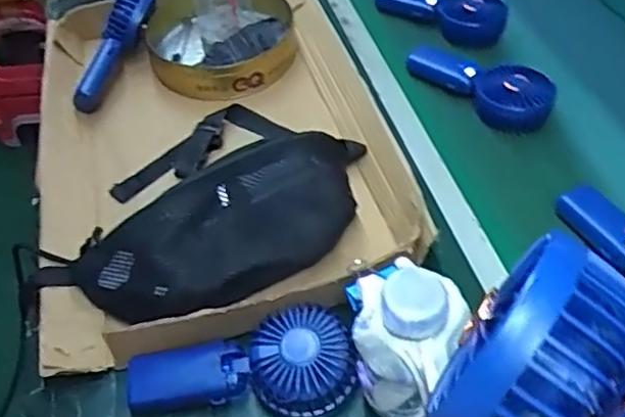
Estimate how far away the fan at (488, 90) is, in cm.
76.0
